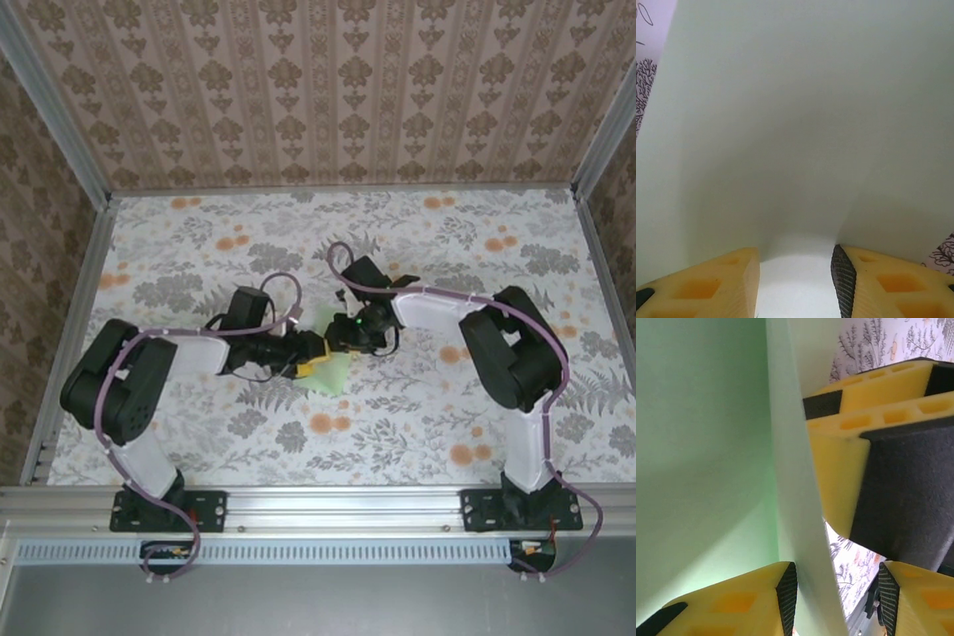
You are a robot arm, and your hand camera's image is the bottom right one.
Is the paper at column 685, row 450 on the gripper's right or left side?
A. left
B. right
A.
